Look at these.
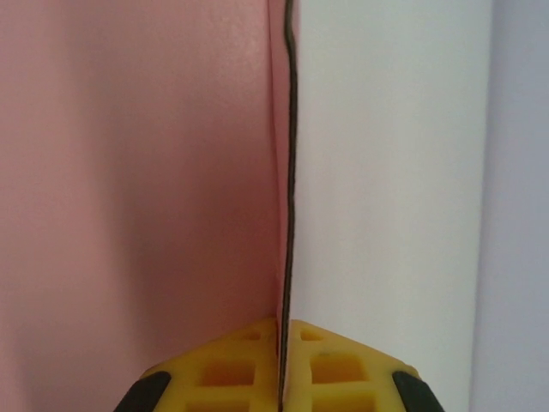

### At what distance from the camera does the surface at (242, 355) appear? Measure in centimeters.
7.1

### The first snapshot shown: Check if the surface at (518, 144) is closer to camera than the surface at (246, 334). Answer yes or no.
no

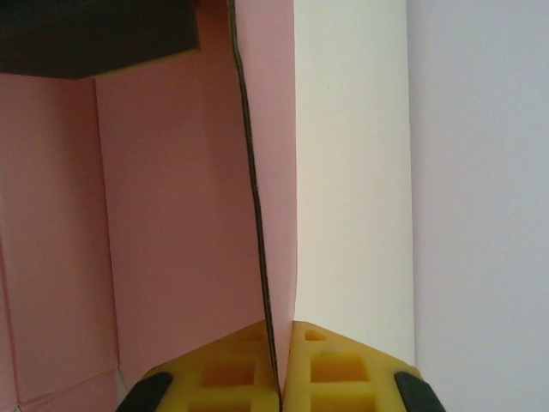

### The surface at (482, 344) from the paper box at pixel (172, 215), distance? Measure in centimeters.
56.0

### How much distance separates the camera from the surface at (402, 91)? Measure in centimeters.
43.6

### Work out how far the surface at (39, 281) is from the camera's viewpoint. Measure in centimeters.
13.1

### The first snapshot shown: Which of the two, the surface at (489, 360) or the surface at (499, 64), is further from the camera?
surface at (489, 360)

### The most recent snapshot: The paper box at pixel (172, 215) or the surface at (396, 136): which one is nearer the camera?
paper box at pixel (172, 215)

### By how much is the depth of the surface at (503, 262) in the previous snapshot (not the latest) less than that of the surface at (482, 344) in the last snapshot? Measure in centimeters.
10.3

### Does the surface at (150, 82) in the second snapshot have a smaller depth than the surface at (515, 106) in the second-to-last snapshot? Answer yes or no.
yes

